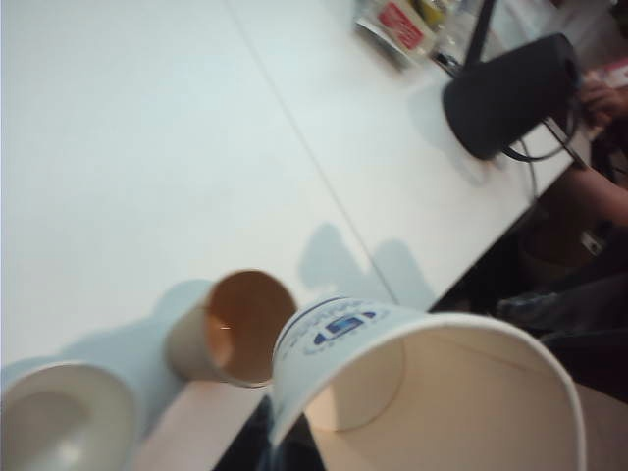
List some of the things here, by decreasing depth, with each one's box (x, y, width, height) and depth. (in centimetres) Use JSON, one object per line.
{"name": "black cylindrical speaker", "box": [443, 34, 137, 126], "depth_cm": 66.9}
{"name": "white bowl", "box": [1, 363, 138, 108], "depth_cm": 28.4}

